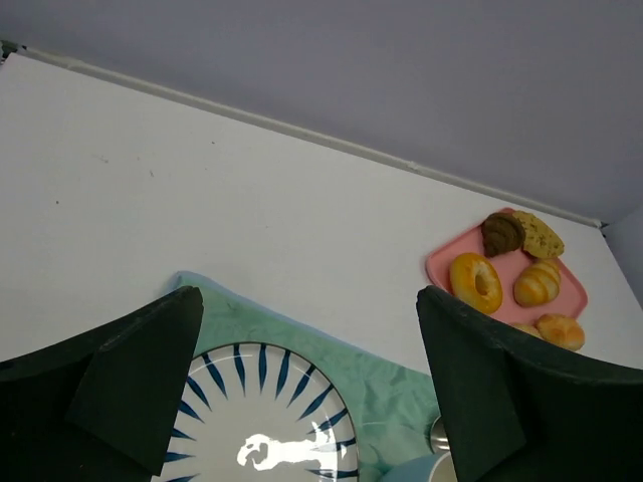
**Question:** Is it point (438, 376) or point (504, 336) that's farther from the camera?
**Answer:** point (438, 376)

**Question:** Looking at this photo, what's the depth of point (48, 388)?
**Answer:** about 6.8 centimetres

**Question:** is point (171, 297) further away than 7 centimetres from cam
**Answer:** yep

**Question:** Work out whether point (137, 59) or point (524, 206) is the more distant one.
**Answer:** point (524, 206)

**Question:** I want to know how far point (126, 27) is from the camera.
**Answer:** about 49.3 centimetres

